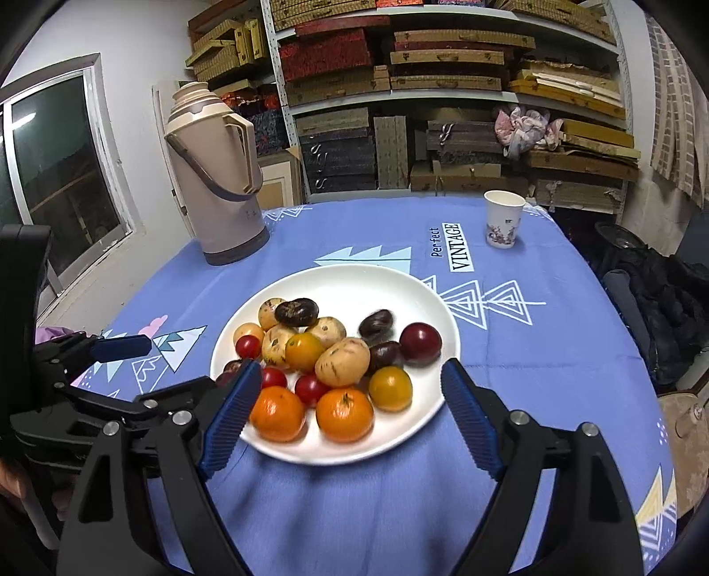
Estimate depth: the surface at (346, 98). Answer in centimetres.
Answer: 108.6 cm
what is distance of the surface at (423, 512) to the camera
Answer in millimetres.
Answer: 149 mm
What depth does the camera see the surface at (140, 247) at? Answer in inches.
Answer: 44.7 in
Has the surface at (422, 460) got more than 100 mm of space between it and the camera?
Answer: yes
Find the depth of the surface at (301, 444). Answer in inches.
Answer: 8.1 in
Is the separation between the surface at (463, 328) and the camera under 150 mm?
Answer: no
